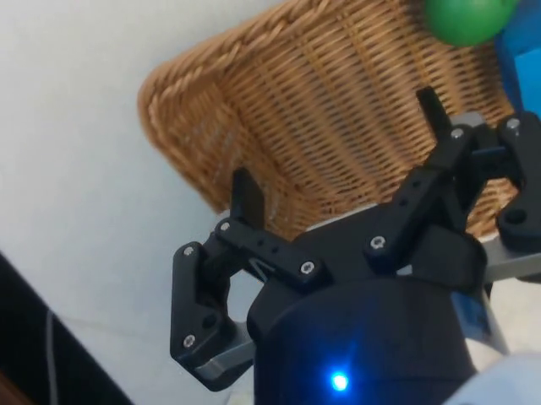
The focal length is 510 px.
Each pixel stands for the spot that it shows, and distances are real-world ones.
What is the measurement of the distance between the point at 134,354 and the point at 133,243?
0.598ft

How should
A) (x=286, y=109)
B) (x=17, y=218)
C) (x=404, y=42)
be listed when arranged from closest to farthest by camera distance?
(x=404, y=42) < (x=286, y=109) < (x=17, y=218)

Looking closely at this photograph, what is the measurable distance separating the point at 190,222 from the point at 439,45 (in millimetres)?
234

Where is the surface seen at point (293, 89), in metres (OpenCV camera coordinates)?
(0.013, -0.074, 0.312)

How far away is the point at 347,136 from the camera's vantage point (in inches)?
13.09

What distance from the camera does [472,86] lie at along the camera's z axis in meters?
0.30

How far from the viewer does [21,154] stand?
38.9 cm

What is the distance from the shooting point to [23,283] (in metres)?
0.50

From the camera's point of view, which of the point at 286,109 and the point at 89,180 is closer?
the point at 286,109

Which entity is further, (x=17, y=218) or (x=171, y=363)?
(x=171, y=363)

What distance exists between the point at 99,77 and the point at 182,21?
7.1 cm

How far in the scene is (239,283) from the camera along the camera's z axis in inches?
18.47

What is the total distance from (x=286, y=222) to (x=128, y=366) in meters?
0.33

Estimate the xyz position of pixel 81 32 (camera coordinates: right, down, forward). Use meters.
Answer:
(-0.117, -0.110, 0.318)

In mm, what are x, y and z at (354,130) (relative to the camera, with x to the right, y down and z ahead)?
(53, -52, 329)

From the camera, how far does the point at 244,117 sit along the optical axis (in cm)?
32.9

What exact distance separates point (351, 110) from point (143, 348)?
37.2 cm

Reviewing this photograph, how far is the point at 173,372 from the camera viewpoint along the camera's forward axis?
0.59 metres

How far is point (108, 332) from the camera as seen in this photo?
0.54 m

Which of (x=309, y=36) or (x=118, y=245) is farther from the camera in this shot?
(x=118, y=245)

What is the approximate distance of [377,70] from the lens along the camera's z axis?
0.987 feet

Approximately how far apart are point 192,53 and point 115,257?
264 mm

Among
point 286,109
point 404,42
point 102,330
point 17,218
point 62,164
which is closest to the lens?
point 404,42
